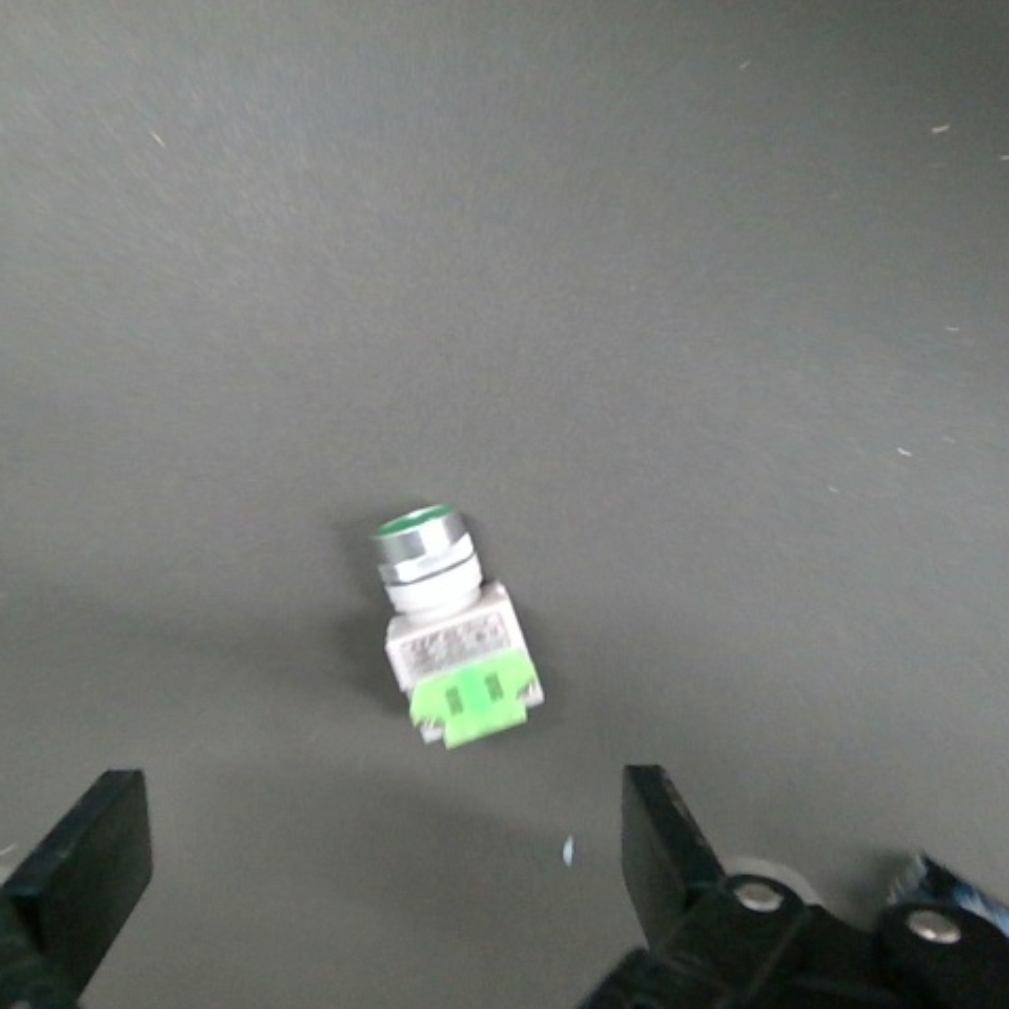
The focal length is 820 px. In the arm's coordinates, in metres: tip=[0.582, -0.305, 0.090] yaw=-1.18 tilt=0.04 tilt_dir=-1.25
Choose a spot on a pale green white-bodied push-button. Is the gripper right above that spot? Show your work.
Pale green white-bodied push-button: pixel (446, 629)
Where the gripper would land: (396, 685)
Gap right in the picture ≈ 0.015 m
Gap up in the picture ≈ 0.024 m
Picture right, in the arm's axes = (cos(yaw), sin(yaw)) = (cos(-1.18), sin(-1.18)) = (0.381, -0.925)
Picture up, in the arm's axes = (-sin(yaw), cos(yaw)) = (0.925, 0.381)
Move = gap right × picture right + gap up × picture up = 0.015 × (0.381, -0.925) + 0.024 × (0.925, 0.381) = (0.028, -0.005) m
New position = tip + move = (0.582, -0.305) + (0.028, -0.005) = (0.610, -0.310) m
Distance to move = √(0.028² + (-0.005)²) = 0.028 m
Lined up (within 0.02 m)? 0.028 ≥ 0.02, so no
